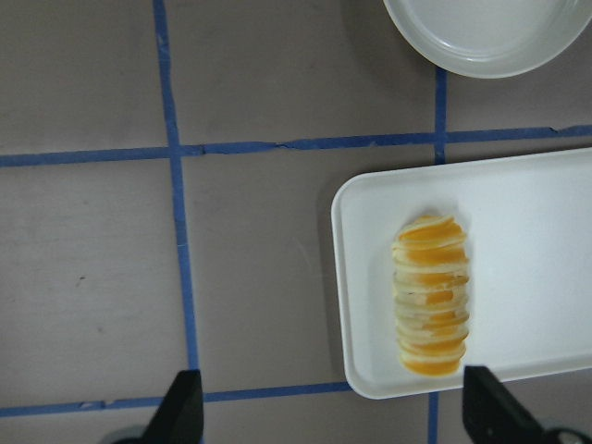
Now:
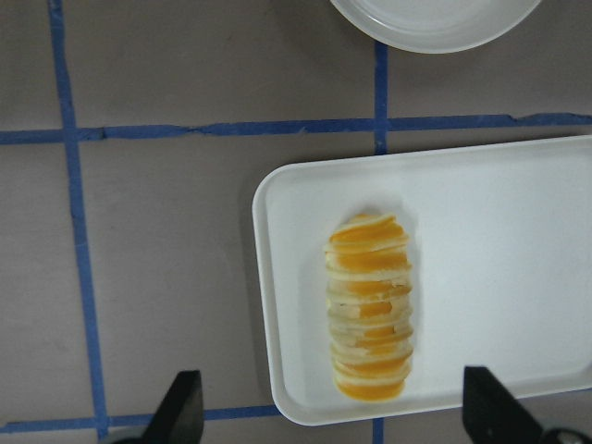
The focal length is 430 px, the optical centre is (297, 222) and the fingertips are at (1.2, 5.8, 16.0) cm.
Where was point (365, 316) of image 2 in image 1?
[431, 303]
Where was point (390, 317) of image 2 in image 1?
[452, 304]
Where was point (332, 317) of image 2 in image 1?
[400, 304]
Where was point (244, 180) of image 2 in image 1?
[322, 188]
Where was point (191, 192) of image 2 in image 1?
[277, 199]
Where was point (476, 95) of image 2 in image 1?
[523, 111]
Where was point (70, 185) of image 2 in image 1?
[174, 194]
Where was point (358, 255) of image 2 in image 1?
[425, 251]
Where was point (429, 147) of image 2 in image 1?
[482, 157]
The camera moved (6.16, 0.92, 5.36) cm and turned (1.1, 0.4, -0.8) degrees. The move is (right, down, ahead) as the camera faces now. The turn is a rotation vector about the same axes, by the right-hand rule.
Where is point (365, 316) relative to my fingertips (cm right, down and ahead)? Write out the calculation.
Same point in image 1: (431, 303)
Lens distortion: small
With the camera's turn undone = (431, 303) rotated by (-1.1, -0.4, 0.8) degrees = (427, 313)
Disparity in x = 427 − 365 = 62 px
Pixels from centre = 427 − 297 = 130 px
Depth = (focal length × move right − pixels from centre × move ahead) / disparity = (430 × 6.16 − 130 × 5.36) / 62 = (2648.8 − 696.8) / 62 = 1952 / 62 = 31.5 cm
Right of the camera = (x − centre x) × depth / focal length = (365 − 297) × 31.5 / 430 = 5.0 cm
Down from the camera = (y − centre y) × depth / focal length = (316 − 222) × 31.5 / 430 = 6.9 cm
From the fingertips = (right, down, depth) − fingertips = (5.0, 6.9, 31.5) − (1.2, 5.8, 16.0) = (3.8, 1.1, 15.5) cm
Between the fingers? no
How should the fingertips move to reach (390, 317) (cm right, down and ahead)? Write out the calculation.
Same point in image 1: (452, 304)
Lens distortion: small
With the camera's turn undone = (452, 304) rotated by (-1.1, -0.4, 0.8) degrees = (448, 315)
Disparity in x = 448 − 390 = 58 px
Pixels from centre = 448 − 297 = 151 px
Depth = (focal length × move right − pixels from centre × move ahead) / disparity = (430 × 6.16 − 151 × 5.36) / 58 = (2648.8 − 809.36) / 58 = 1839.44 / 58 = 31.7 cm
Right of the camera = (x − centre x) × depth / focal length = (390 − 297) × 31.7 / 430 = 6.9 cm
Down from the camera = (y − centre y) × depth / focal length = (317 − 222) × 31.7 / 430 = 7.0 cm
From the fingertips = (right, down, depth) − fingertips = (6.9, 7.0, 31.7) − (1.2, 5.8, 16.0) = (5.7, 1.2, 15.7) cm
Between the fingers? no
